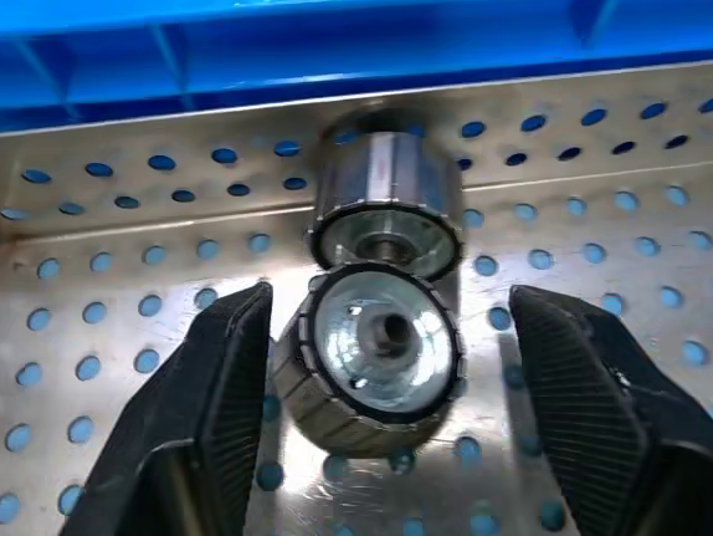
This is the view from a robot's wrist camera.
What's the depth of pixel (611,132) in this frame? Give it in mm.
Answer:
122mm.
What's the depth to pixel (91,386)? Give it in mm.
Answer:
Looks like 112mm.
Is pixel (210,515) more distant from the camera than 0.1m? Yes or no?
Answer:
No.
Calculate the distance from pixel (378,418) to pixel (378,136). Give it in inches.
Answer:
Around 2.3in, point to point.
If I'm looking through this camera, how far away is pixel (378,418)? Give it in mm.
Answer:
Its depth is about 85mm.
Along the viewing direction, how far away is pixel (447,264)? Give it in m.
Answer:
I'd estimate 0.111m.
